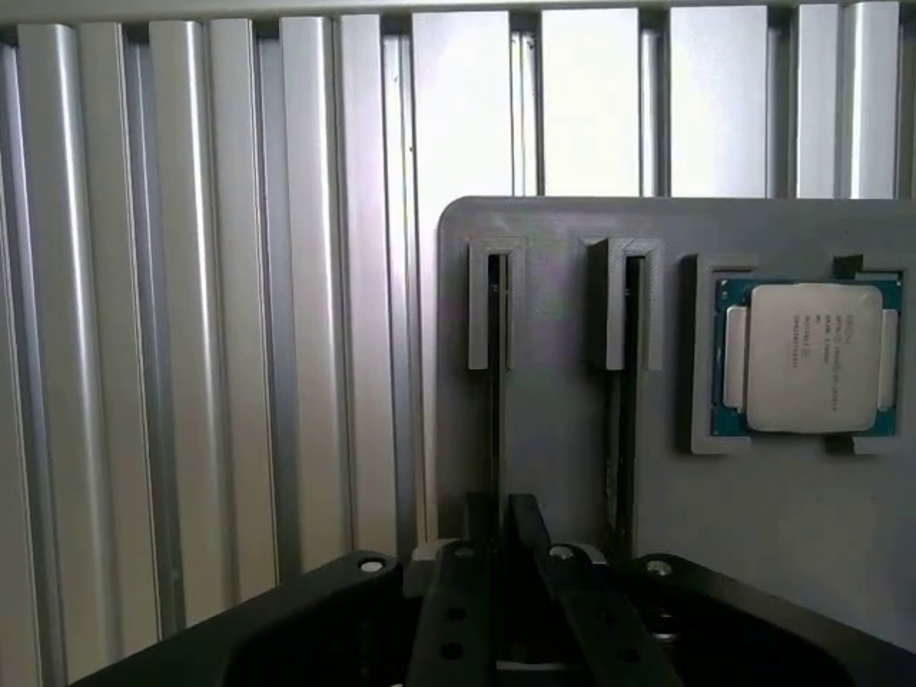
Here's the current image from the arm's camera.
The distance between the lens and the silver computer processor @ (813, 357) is 15.5 cm.
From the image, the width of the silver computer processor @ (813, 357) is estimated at 3.7 cm.
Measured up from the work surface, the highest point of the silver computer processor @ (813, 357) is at 2.4 cm.
